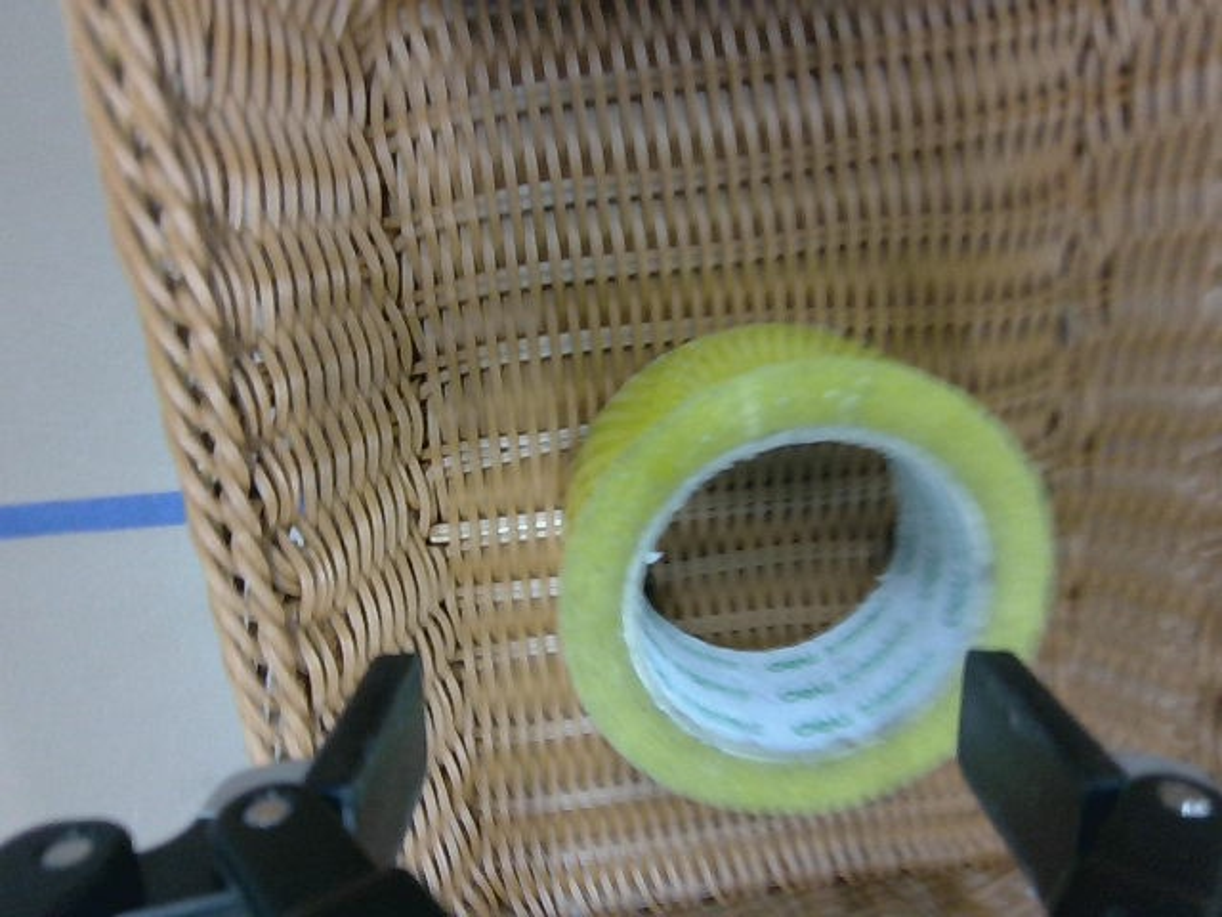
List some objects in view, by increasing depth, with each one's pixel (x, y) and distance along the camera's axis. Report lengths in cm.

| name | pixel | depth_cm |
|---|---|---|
| yellow tape roll | [865, 707] | 22.0 |
| brown wicker basket | [390, 266] | 22.4 |

